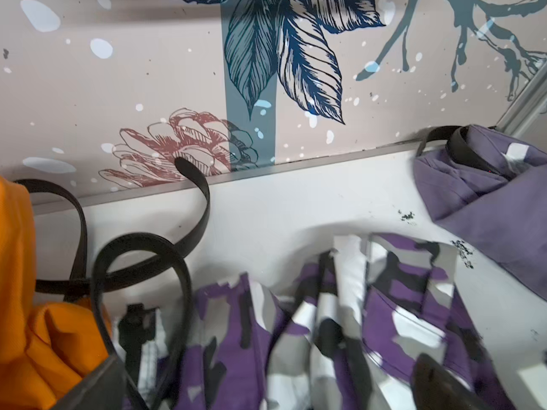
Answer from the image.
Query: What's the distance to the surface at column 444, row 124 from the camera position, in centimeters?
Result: 64.4 centimeters.
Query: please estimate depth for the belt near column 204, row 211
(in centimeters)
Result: 42.0 centimeters.
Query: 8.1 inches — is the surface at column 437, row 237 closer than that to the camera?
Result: Nope.
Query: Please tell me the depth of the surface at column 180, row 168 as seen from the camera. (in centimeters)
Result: 50.0 centimeters.
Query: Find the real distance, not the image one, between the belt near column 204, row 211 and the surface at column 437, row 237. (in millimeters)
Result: 373 millimeters.
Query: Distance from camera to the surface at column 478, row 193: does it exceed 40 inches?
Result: Nope.
